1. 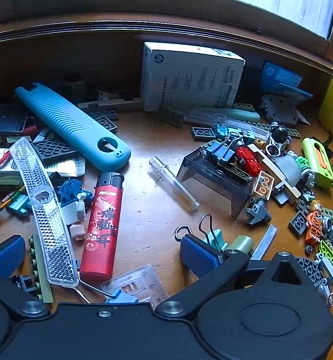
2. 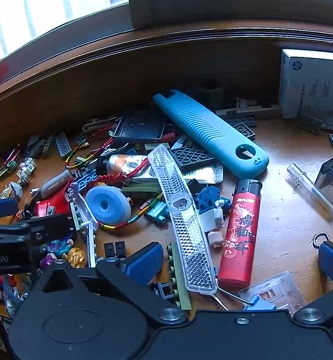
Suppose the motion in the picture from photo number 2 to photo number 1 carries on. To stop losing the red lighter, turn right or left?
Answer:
left
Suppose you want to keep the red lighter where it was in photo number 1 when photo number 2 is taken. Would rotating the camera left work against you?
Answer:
yes
